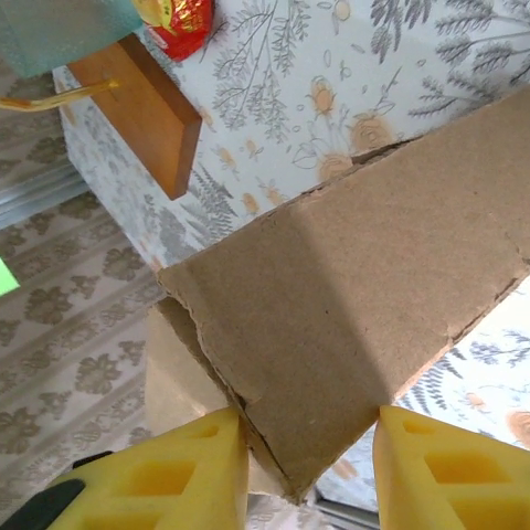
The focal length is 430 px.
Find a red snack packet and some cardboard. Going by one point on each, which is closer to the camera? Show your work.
Red snack packet: pixel (179, 24), depth ≈ 26.7 cm
Cardboard: pixel (324, 306), depth ≈ 9.5 cm
Comparison: 9.5 < 26.7
Closer to the camera: cardboard
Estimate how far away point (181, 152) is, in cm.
37.3
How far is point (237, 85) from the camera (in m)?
0.29
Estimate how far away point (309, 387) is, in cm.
8.8
